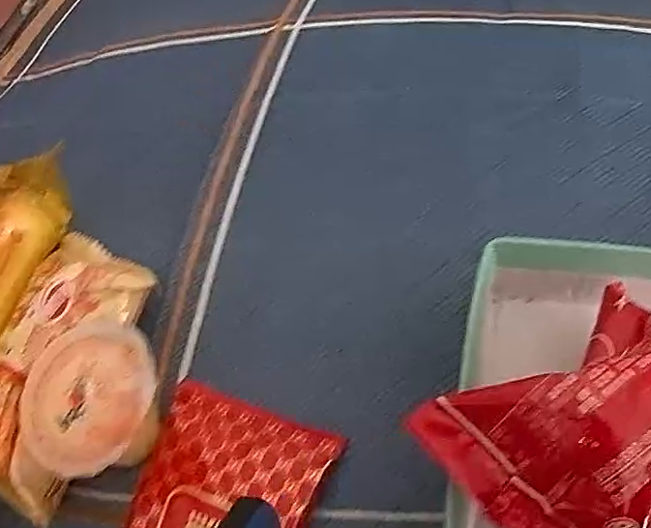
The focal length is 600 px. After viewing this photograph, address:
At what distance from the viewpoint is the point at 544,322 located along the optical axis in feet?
0.57

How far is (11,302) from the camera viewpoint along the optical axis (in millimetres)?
202

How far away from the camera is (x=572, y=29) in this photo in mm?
254

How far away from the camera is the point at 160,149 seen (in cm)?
26.1

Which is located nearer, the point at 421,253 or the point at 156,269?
the point at 421,253

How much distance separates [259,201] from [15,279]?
100mm

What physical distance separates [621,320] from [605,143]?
0.10 meters

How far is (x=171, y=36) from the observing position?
314mm

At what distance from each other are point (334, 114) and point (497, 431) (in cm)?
16.4

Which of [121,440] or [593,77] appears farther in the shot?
[593,77]

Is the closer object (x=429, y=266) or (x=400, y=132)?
(x=429, y=266)

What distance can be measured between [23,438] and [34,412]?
0.035 feet

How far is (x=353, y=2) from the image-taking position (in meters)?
0.29

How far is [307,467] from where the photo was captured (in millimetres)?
168

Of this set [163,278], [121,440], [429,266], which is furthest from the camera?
[163,278]

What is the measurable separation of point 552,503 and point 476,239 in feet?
0.34

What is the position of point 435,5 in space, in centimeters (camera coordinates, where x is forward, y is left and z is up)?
(28.2, -4.9, 13.4)

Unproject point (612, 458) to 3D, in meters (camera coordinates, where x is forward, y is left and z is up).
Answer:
(0.108, -0.059, -0.040)

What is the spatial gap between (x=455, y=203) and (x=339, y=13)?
14.2 centimetres

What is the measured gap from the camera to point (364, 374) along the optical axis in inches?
7.24

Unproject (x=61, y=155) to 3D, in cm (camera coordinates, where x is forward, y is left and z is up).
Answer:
(28.0, 13.8, 5.7)

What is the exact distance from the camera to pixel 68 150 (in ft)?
0.92

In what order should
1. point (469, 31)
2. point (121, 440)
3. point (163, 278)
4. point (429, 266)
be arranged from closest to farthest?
1. point (121, 440)
2. point (429, 266)
3. point (163, 278)
4. point (469, 31)
